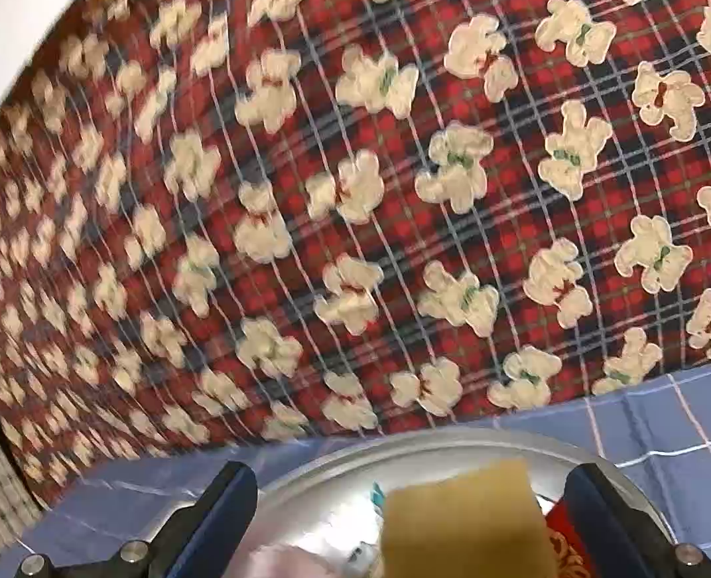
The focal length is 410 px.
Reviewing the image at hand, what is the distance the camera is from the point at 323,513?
252 mm

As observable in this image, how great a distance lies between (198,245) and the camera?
0.404 meters

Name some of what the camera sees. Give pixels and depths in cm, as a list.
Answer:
- crowded metal basin (471, 446): 23.6 cm
- yellow sponge (469, 565): 10.8 cm

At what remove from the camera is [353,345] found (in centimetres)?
39.6

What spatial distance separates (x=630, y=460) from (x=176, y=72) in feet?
1.870

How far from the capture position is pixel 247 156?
36.4 centimetres

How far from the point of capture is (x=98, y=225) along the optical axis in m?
0.445

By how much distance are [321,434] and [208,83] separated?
400 millimetres

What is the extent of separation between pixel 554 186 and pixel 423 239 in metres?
0.123

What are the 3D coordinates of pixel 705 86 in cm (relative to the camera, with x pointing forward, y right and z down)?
(22.1, 28.5, -19.5)

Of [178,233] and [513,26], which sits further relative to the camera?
[178,233]

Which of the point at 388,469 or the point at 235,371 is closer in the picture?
the point at 388,469

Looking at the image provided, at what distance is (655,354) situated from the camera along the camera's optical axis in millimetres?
306

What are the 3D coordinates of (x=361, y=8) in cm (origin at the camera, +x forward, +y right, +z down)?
(30.2, -0.4, -25.2)

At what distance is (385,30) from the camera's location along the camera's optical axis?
0.309 metres

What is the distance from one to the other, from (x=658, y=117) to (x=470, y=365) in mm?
296

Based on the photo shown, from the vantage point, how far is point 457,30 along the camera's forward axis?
29.3cm

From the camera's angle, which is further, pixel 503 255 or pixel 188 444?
pixel 188 444
